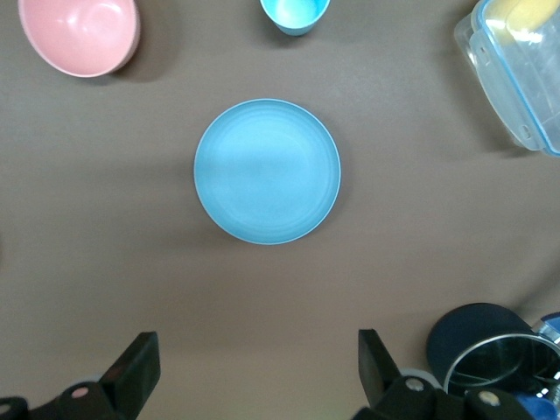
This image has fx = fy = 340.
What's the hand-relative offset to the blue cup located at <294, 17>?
Right 2.9 cm; up 27.3 cm; forward 29.3 cm.
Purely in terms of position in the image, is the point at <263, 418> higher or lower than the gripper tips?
Lower.
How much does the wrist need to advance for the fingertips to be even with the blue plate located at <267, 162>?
32.7 cm.
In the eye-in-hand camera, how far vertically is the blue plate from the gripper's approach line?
Up 9.2 cm.
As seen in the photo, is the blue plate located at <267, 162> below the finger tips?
No.
